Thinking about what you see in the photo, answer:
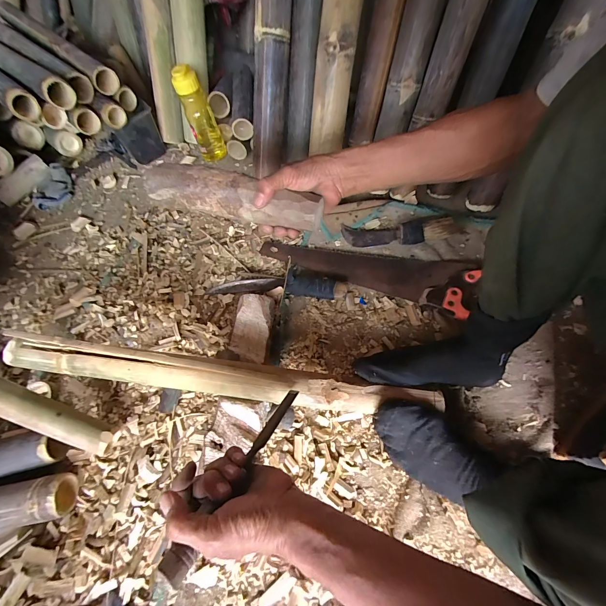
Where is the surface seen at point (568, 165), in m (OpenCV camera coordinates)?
(0.197, -0.102, 0.225)

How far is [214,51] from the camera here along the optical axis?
2.683 ft

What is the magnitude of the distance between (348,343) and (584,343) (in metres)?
0.417

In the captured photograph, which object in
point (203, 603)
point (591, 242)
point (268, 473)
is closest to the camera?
point (591, 242)

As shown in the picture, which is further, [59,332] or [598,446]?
[59,332]

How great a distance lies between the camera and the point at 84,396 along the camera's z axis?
53.3 centimetres

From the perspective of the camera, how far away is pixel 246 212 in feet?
1.348

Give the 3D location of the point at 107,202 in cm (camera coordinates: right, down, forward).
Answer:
(-51.9, -26.4, 77.2)

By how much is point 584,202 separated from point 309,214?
0.266 m

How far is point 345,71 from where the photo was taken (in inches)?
21.47

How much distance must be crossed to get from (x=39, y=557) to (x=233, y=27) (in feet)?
4.387

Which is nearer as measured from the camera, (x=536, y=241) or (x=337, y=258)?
(x=536, y=241)

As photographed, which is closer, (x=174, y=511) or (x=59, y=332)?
(x=174, y=511)

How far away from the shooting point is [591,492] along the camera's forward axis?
8.08 inches

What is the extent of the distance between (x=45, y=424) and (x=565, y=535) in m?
0.603

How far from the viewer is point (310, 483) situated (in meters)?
0.449

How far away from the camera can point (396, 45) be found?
559 mm

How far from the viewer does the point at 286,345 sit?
571 millimetres

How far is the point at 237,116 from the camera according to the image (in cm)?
74.0

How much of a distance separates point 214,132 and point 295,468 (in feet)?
2.747

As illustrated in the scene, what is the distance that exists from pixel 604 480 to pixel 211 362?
42.4 cm

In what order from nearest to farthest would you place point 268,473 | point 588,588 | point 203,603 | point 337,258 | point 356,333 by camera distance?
point 588,588
point 268,473
point 203,603
point 356,333
point 337,258

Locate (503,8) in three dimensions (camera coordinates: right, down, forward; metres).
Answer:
(0.326, -0.478, 0.491)
